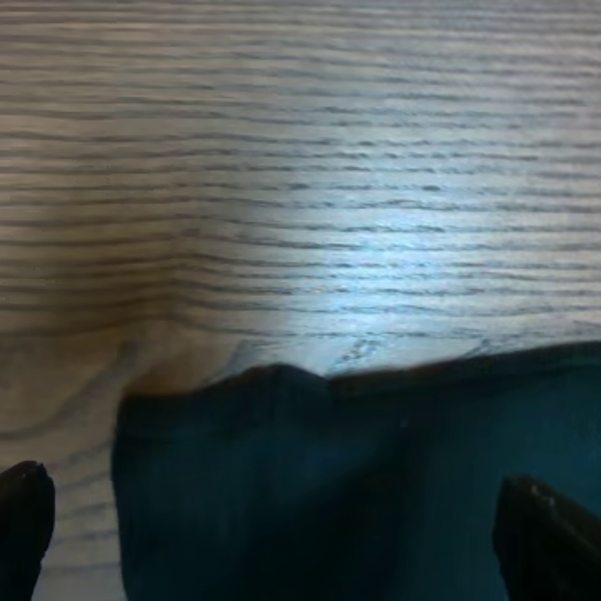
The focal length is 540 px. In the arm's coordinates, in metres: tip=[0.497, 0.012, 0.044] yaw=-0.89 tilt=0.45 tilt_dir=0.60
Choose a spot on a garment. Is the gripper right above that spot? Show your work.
Garment: at (308, 483)
Where the gripper would land: (267, 428)
Offset right in the picture ≈ 0.011 m
Offset up in the picture ≈ -0.014 m
Picture right, in the arm's axes = (cos(yaw), sin(yaw)) = (cos(-0.89), sin(-0.89)) = (0.629, -0.777)
Picture up, in the arm's axes = (-sin(yaw), cos(yaw)) = (0.777, 0.629)
Move = offset right × picture right + offset up × picture up = 0.011 × (0.629, -0.777) + (-0.014) × (0.777, 0.629) = (-0.004, -0.017) m
Target = tip + move = (0.497, 0.012) + (-0.004, -0.017) = (0.493, -0.005) m
Length of the move = √((-0.004)² + (-0.017)²) = 0.017 m
Lined up (within 0.02 m)? 0.017 < 0.02, so yes
